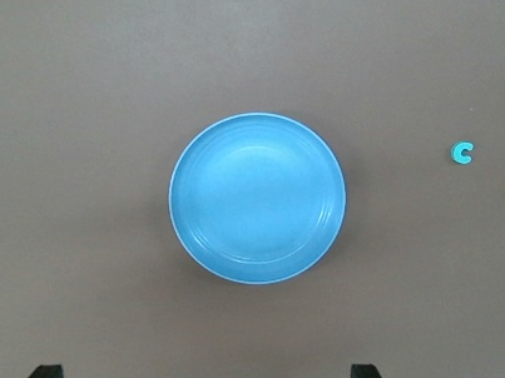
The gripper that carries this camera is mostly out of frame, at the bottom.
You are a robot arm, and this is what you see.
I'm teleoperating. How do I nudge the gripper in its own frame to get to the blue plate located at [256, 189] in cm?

Move the gripper 2.9 cm right, 3.0 cm up and 39.7 cm forward.

